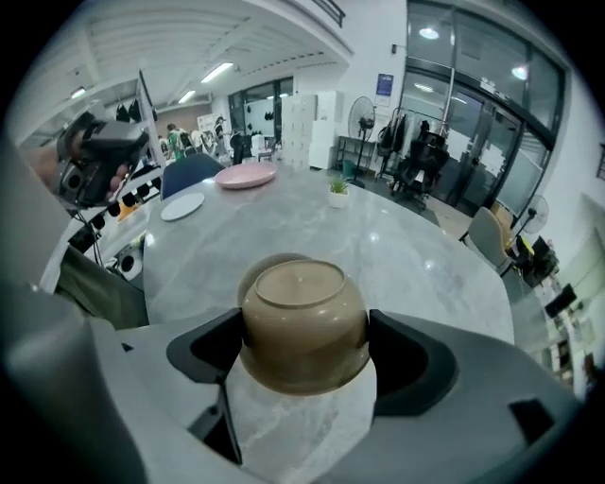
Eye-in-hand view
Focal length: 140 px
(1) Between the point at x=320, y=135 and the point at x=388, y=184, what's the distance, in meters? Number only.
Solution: 1.699
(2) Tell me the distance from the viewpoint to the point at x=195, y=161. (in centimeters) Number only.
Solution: 66.1
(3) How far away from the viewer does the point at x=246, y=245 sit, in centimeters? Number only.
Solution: 28.1
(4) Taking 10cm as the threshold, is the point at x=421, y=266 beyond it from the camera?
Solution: Yes
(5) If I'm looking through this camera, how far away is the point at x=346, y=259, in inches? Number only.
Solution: 10.4
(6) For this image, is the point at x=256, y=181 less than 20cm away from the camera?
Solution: No
